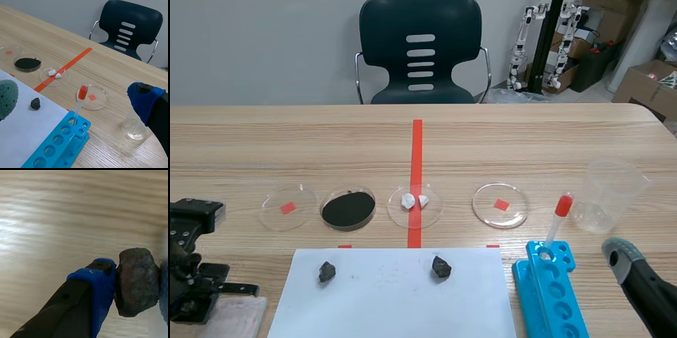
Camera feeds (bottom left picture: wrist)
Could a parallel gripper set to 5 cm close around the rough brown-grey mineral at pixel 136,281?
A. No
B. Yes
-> B
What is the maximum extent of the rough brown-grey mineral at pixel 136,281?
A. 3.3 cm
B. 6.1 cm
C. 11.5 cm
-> A
